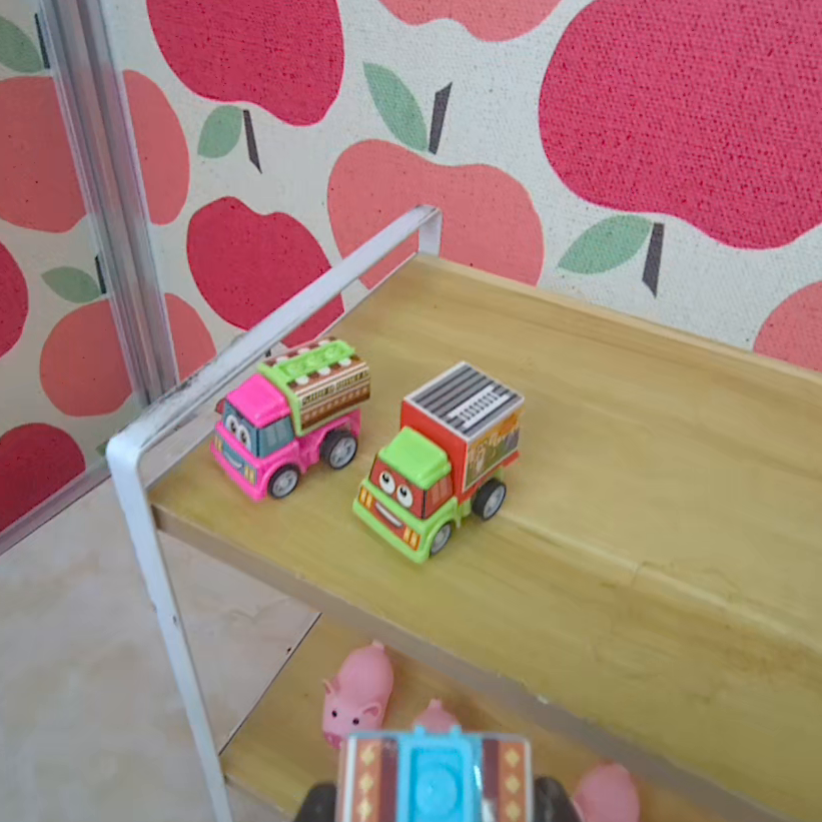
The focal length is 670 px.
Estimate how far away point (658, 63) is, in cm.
39.2
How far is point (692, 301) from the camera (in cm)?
45.3
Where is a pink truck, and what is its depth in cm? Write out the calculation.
Pixel: (291, 413)
Edge pixels: (217, 458), (369, 381)
Size in pixels = √((369 − 217)² + (458 − 381)²) = 170 px
True size ≈ 5.4 cm
Distance from the camera = focal length × true size ÷ size in pixels = 670 × 5.4 ÷ 170 = 21.3 cm
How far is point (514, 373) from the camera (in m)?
0.28
